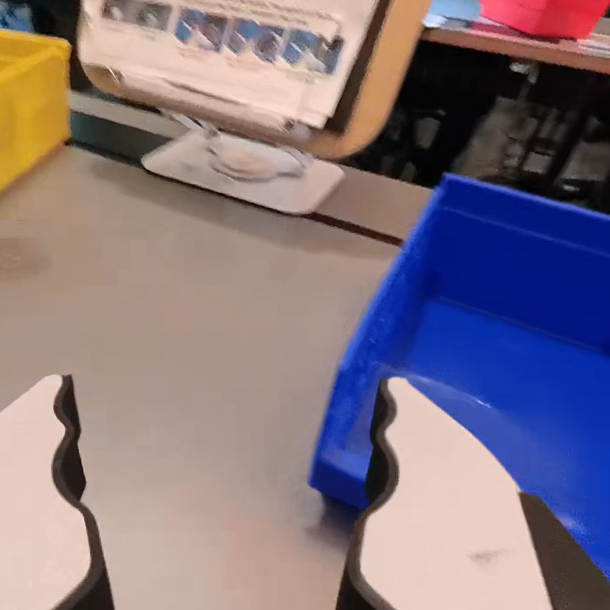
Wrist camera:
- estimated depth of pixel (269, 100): 0.509 meters.
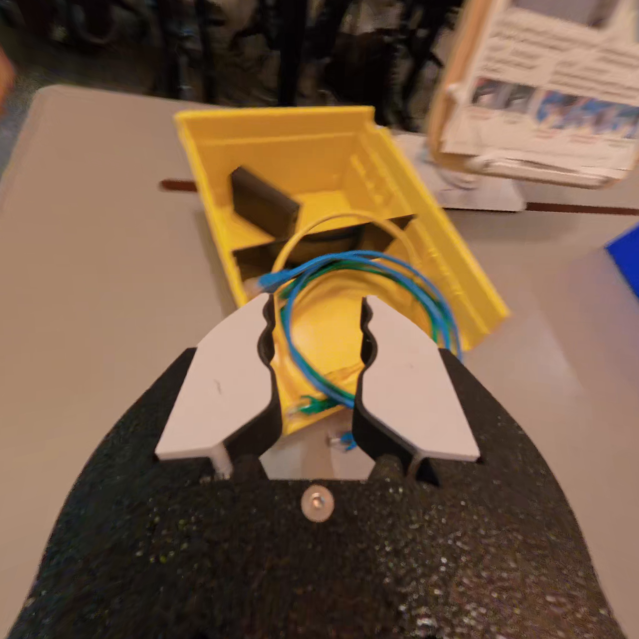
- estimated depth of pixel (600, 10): 0.254 meters.
